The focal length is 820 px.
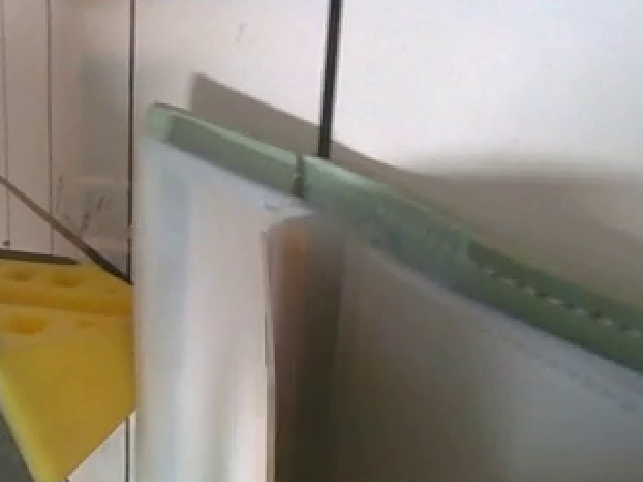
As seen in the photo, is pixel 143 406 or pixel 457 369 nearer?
pixel 457 369

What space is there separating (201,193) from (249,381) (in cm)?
3.4

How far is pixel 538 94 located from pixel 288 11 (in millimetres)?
59

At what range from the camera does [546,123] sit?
0.09 meters

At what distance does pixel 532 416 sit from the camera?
0.277 ft

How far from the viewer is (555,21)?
89 mm

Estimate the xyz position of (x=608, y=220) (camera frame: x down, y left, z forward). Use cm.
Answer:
(-0.2, -2.8, 8.3)

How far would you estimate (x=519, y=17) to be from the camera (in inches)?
3.66

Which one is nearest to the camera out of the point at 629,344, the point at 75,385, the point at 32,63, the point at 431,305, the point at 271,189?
the point at 629,344

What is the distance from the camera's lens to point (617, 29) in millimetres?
82

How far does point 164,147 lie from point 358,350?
6.1 cm

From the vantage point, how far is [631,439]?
74 mm

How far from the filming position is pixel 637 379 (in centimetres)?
7.4

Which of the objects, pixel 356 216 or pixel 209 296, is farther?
pixel 209 296

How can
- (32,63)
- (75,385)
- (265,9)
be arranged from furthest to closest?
(32,63) > (75,385) > (265,9)

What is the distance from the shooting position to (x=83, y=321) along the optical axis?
17.5cm

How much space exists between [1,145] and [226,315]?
0.31 metres

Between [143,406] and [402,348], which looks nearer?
[402,348]

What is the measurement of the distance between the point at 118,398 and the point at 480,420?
10.5 cm

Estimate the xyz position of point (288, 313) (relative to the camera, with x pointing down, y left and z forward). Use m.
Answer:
(0.010, 0.005, 0.114)

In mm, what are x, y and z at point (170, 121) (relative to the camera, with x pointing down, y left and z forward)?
(-23, 29, 158)

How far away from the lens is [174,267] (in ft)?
0.49
